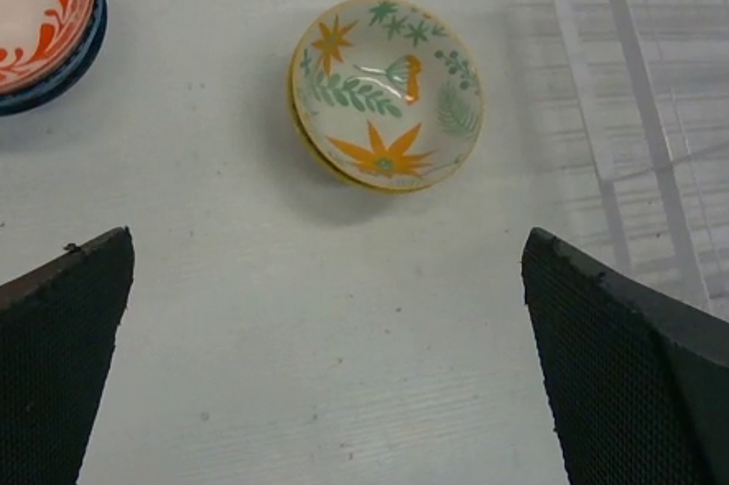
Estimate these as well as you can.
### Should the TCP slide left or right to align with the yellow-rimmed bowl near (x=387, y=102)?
Right!

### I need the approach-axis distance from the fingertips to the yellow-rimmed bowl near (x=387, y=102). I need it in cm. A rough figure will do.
Approximately 24 cm.

